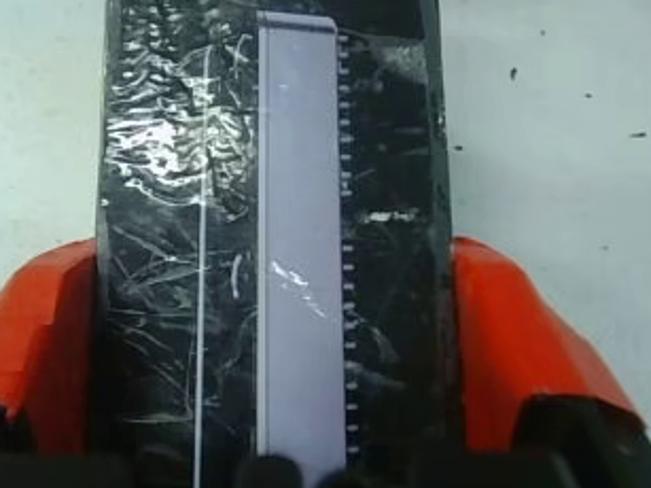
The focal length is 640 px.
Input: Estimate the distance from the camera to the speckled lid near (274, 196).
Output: roughly 112mm
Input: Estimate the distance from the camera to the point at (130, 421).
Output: roughly 101mm
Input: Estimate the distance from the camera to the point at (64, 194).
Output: roughly 157mm
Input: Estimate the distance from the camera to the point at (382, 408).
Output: roughly 103mm
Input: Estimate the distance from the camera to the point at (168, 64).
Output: roughly 120mm
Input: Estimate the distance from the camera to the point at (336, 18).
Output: roughly 124mm
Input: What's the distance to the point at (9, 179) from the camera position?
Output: roughly 157mm
